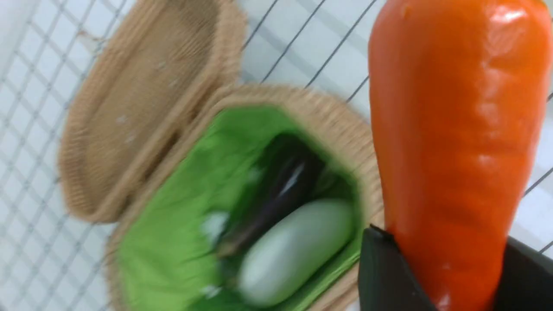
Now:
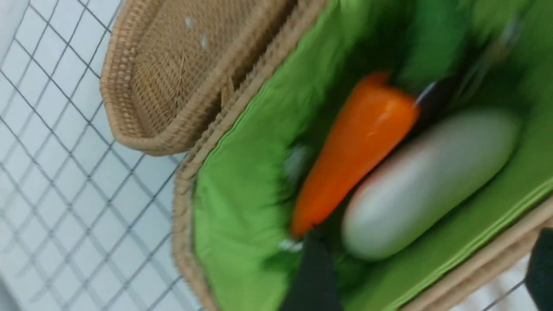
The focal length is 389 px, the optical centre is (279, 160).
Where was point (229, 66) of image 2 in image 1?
[138, 167]
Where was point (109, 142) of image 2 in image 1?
hidden
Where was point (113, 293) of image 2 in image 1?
out of view
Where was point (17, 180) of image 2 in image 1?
[2, 223]
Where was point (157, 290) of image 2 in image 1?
out of view
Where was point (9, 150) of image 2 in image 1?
out of view
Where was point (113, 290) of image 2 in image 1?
out of view
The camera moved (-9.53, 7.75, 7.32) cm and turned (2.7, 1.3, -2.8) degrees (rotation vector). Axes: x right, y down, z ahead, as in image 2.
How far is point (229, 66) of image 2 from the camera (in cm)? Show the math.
Same point in image 1: (138, 167)
Lens distortion: small
With the camera's turn undone = (138, 167) rotated by (-2.7, -1.3, 2.8) degrees = (127, 178)
Disparity in y = 178 − 66 = 112 px
Pixels from centre = 178 − 160 = 18 px
Depth = (focal length × move down − pixels from centre × move ahead) ÷ disparity = (389 × 7.75 − 18 × 7.32) ÷ 112 = (3014.75 − 131.76) ÷ 112 = 2882.99 ÷ 112 = 25.7 cm
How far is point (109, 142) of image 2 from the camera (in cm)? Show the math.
Same point in image 1: hidden, so can't triangulate
Estimated depth ≈ 43.6 cm
